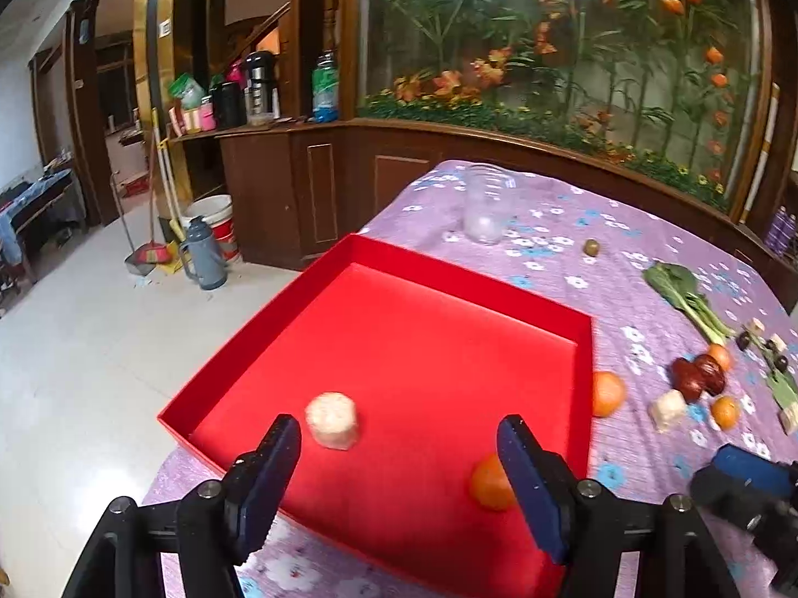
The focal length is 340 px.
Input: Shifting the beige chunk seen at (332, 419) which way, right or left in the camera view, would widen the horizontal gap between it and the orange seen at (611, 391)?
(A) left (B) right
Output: A
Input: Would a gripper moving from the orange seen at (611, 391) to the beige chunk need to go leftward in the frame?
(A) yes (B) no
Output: A
